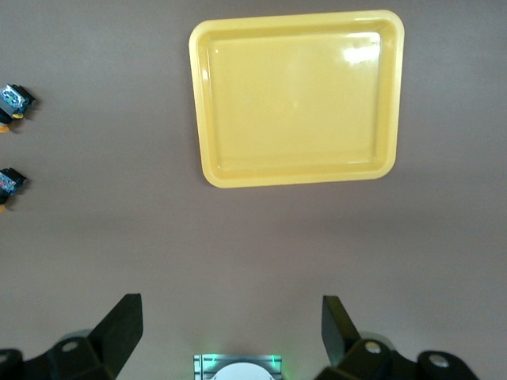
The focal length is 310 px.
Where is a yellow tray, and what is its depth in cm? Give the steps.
Location: (297, 96)
Edges: (195, 105), (400, 93)
Size in the image = sqrt((400 - 195)^2 + (105 - 93)^2) = 205 px
Actual size: about 33.3 cm
Depth = focal length * actual size / size in the image = 310 * 33.3 / 205 = 50.4 cm
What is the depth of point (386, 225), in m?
0.587
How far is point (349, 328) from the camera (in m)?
0.117
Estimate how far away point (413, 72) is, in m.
0.509
